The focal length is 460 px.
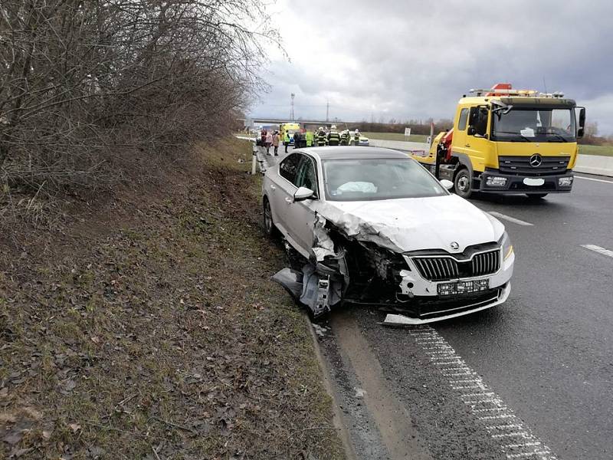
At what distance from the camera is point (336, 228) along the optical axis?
15.6ft

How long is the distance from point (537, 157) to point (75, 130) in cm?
997

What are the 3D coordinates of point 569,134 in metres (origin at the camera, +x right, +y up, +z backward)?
(6.35, 2.30, -11.02)

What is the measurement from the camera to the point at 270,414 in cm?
298

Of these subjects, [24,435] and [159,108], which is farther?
[159,108]

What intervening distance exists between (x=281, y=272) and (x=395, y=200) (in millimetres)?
1559

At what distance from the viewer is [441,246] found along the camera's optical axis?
4273mm

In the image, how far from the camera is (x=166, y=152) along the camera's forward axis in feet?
31.0

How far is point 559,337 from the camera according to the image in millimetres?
4277

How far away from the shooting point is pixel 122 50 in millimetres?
5426

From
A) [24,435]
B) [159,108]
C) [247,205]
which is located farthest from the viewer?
[247,205]

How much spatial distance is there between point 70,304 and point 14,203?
1.58 m

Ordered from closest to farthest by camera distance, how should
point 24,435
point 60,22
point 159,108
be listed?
point 24,435
point 60,22
point 159,108

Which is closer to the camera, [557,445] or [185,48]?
[557,445]

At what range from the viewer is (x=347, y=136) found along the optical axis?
27.3 m

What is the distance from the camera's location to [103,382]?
290 centimetres

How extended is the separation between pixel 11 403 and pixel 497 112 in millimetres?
11030

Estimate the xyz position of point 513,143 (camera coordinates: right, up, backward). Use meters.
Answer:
(4.90, 2.04, -10.80)

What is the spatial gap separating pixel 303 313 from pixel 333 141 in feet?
74.0

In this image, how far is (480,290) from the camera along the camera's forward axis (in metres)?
4.39

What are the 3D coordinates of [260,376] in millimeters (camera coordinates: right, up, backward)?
(-340, -1093, -3400)

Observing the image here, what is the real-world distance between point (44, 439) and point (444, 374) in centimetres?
281

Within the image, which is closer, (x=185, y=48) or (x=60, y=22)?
(x=60, y=22)
